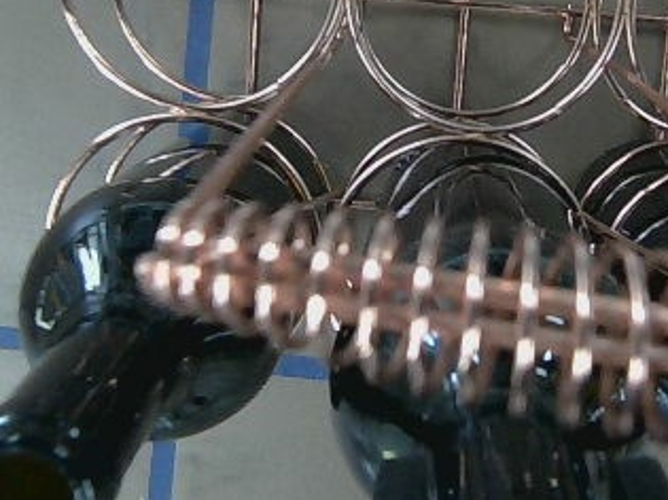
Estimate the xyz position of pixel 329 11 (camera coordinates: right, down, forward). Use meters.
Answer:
(-0.002, -0.098, 0.399)

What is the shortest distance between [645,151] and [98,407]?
0.261 m

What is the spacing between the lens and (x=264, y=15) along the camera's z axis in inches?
16.02

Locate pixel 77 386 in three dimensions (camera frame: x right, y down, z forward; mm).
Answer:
(-47, 25, 193)

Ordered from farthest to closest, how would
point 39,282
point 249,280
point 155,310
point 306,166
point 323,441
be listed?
1. point 323,441
2. point 306,166
3. point 39,282
4. point 155,310
5. point 249,280

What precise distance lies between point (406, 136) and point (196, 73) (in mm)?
92

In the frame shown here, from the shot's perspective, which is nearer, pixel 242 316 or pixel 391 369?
pixel 242 316

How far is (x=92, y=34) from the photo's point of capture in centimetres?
41.6

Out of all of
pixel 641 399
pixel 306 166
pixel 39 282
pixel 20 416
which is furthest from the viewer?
pixel 306 166

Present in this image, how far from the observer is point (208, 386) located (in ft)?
0.842

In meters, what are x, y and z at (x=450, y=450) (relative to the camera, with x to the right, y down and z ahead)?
(0.020, 0.034, 0.168)

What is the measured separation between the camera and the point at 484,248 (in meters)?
0.110

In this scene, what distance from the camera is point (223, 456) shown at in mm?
451

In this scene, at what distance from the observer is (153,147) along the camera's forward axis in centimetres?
42.3

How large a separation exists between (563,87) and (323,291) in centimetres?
32.1

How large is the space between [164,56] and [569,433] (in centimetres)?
29.2

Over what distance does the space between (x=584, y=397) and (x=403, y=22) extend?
250 mm

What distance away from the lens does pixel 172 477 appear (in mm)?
455

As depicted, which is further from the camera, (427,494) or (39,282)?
(39,282)

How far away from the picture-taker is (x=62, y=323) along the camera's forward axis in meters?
0.260

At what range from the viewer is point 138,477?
45.6 centimetres

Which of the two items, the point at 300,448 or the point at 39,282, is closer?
the point at 39,282
